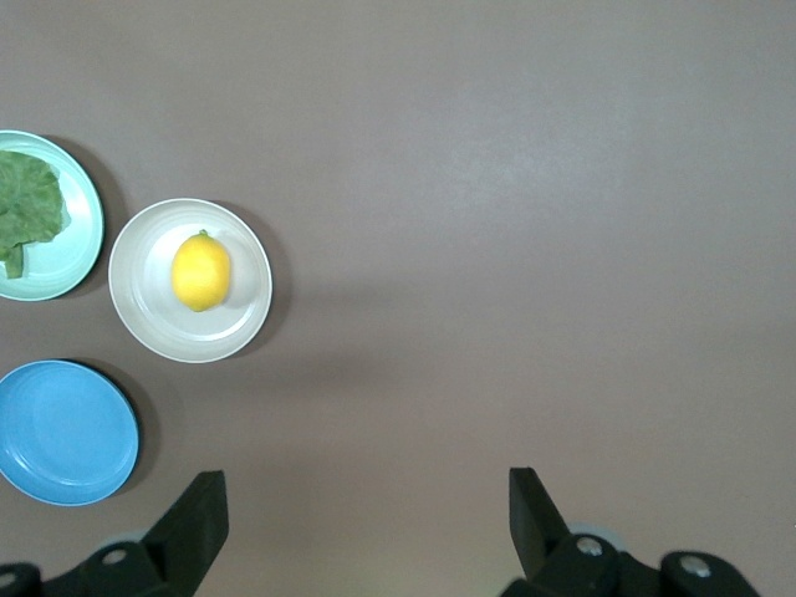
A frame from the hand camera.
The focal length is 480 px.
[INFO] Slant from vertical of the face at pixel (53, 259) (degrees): 88
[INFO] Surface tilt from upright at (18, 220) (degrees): 75
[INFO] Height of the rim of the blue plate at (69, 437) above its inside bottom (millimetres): 14
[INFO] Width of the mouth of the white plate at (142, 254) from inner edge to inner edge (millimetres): 186
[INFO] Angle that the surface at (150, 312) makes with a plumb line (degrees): 74
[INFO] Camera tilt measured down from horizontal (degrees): 80
